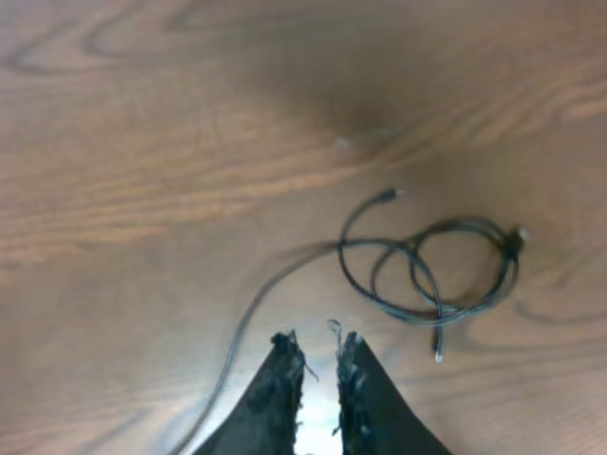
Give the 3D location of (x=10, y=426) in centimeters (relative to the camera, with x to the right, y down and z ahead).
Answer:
(-29.9, 20.4, 42.2)

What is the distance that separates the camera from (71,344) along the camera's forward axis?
0.436 meters

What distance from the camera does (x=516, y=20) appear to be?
0.498m

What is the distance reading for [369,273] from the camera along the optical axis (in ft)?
1.464

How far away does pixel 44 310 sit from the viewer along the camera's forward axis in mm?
442

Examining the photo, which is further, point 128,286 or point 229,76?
point 229,76

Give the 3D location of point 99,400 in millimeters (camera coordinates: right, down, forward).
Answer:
(-211, 179, 426)

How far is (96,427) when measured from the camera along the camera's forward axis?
0.421 metres

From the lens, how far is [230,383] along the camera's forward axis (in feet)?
1.404

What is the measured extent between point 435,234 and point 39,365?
0.446 metres

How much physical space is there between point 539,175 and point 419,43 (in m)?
0.211

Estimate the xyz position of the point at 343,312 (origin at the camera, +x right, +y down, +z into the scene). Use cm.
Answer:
(4.3, 9.1, 43.9)

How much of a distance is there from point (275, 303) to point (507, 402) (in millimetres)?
264

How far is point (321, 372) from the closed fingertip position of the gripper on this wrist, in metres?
0.355

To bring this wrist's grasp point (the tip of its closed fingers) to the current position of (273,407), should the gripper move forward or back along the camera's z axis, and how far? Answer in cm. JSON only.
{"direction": "back", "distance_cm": 3.2}

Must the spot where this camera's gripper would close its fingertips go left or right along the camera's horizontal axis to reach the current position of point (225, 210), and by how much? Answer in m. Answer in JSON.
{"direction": "left", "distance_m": 0.088}

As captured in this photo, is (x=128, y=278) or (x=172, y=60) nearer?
(x=128, y=278)

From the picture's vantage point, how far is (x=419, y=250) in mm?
450

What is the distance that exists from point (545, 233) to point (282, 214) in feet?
0.968

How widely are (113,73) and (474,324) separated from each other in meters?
0.504

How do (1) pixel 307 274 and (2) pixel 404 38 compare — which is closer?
(1) pixel 307 274

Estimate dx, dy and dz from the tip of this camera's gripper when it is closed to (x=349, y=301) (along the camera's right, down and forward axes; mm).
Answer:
(48, 45, 346)

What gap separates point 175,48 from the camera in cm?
49.5

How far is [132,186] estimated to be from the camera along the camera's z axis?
465 mm
